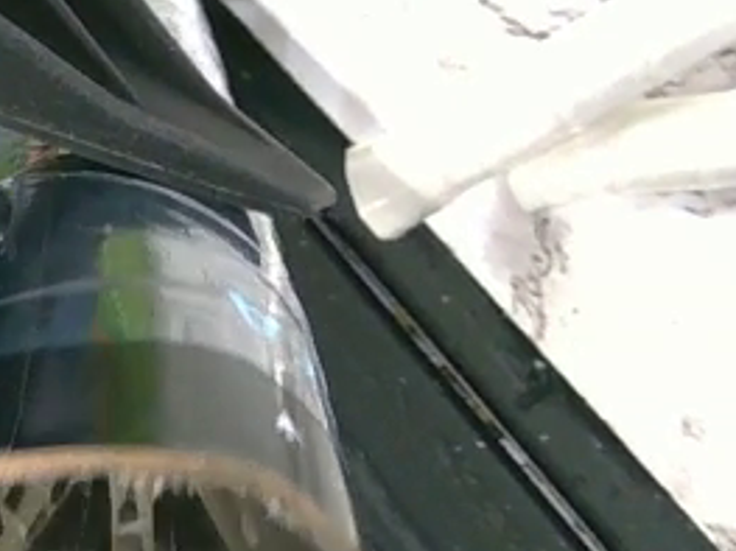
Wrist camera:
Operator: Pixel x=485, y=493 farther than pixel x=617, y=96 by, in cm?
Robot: 6.8 cm.
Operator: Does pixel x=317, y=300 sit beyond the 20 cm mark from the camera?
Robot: Yes.
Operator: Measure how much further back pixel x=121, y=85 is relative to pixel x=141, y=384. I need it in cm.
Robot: 5.7 cm.
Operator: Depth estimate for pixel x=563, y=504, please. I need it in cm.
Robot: 36.9 cm.
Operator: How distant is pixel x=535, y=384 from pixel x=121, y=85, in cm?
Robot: 23.3 cm.
